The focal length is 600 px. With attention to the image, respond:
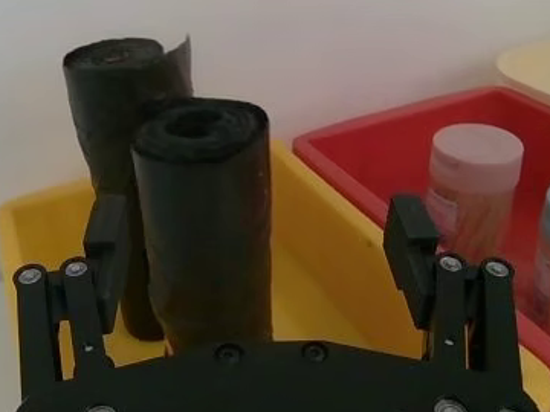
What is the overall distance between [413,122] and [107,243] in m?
0.32

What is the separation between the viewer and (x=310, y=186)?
1.139 ft

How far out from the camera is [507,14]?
513mm

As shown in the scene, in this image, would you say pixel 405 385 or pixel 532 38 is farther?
pixel 532 38

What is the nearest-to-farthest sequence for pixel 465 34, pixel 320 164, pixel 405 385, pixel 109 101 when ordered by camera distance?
pixel 405 385 < pixel 109 101 < pixel 320 164 < pixel 465 34

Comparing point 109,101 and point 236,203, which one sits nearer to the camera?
point 236,203

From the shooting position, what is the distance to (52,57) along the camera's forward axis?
338mm

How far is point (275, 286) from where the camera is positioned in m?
0.38

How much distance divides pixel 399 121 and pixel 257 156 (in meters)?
0.26

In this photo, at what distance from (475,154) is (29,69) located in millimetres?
259

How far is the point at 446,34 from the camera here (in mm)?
490

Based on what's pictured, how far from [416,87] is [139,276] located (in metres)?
0.30

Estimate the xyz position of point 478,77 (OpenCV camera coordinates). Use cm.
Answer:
(17.8, -11.3, 53.1)

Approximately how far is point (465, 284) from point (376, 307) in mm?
161

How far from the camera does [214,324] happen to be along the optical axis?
0.22 m

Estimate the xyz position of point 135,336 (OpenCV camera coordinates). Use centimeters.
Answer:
(-7.6, 7.1, 32.7)

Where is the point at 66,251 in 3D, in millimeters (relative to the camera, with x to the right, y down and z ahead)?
(-129, 28, 366)

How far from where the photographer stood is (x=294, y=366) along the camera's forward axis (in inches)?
4.46

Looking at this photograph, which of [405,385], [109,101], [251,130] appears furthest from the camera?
[109,101]

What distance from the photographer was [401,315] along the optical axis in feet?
0.96

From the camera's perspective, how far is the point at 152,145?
7.44 inches

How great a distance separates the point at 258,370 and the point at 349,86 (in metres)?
0.38

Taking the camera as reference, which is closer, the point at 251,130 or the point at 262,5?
the point at 251,130
